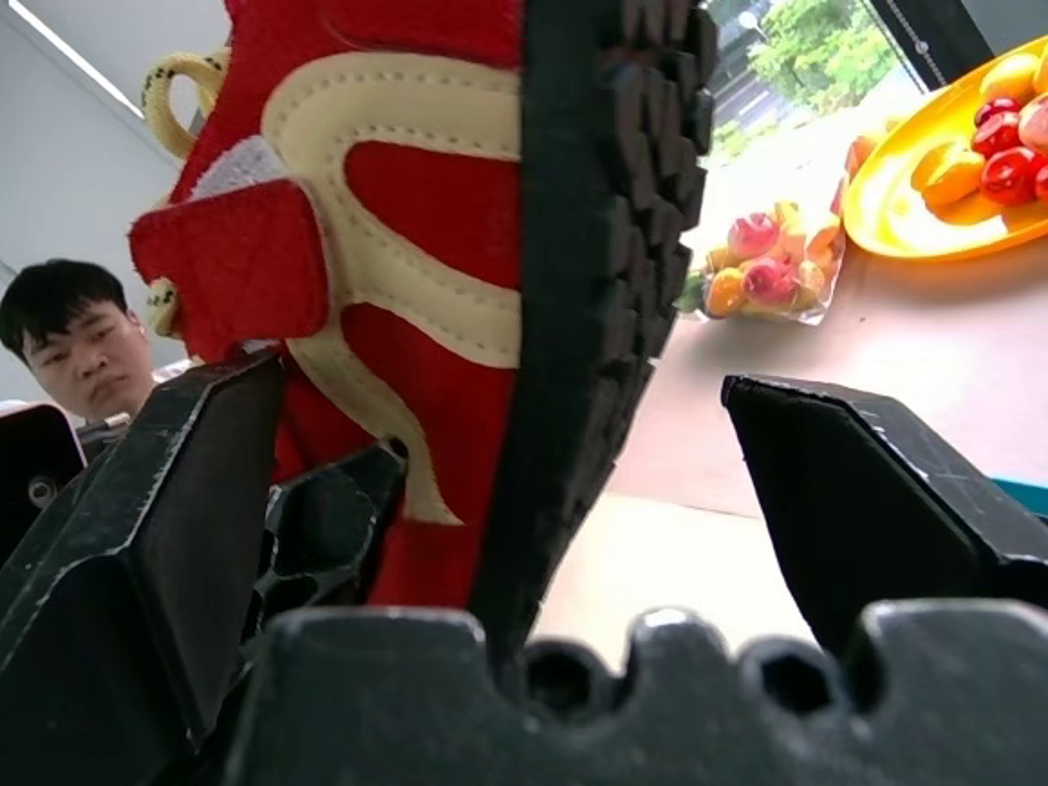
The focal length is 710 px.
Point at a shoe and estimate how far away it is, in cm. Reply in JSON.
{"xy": [439, 190], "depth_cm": 9.3}
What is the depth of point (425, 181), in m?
0.093
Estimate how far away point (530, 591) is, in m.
0.110
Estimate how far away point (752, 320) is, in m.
0.516
